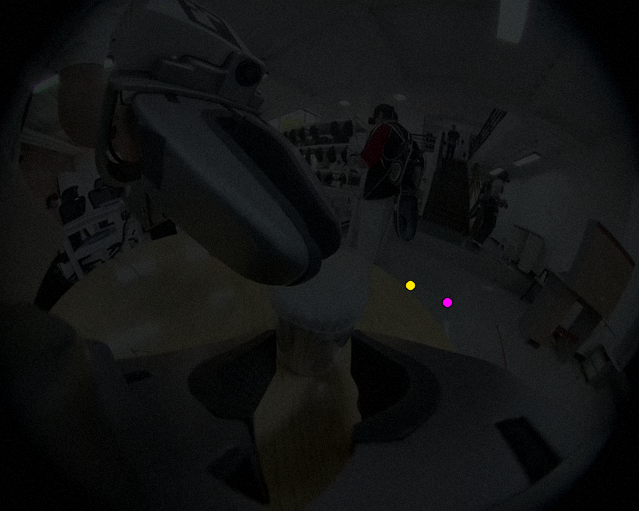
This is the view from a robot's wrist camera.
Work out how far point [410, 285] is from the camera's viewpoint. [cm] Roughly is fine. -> 146 cm.
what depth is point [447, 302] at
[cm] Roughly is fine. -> 124 cm.
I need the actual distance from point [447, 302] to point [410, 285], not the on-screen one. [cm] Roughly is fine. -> 43 cm.
